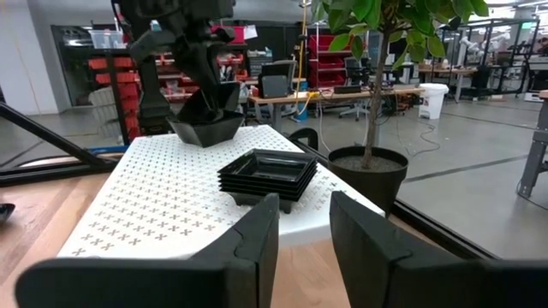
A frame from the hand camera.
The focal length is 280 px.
In the wrist image, what vertical offset does the platform located at [145, 205] have from the end effector's pointing axis? (in centimetres) Roughly is fine. Write numbers in words.
Answer: down six centimetres
Is the platform located at [145, 205] to the gripper's left or to its right?
Answer: left
the depth at the platform located at [145, 205]? (in centimetres) Roughly is fine. Write numbers in words.
Answer: twenty-two centimetres
